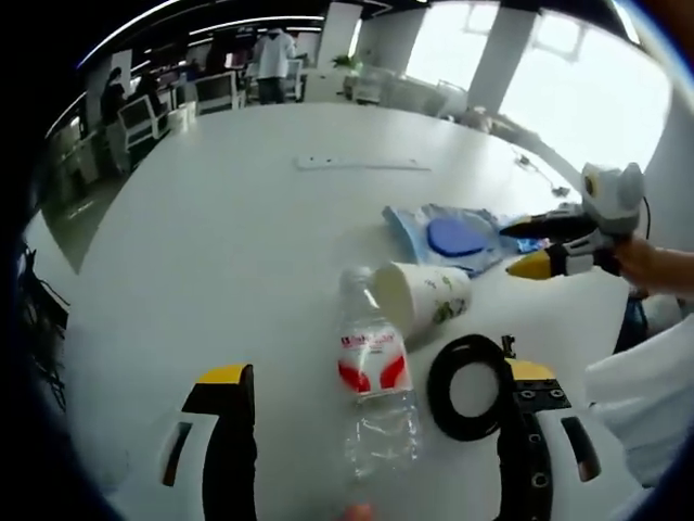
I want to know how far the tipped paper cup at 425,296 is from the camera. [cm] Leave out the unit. 17.6
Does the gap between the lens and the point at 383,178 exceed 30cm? Yes
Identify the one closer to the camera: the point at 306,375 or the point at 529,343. point at 306,375
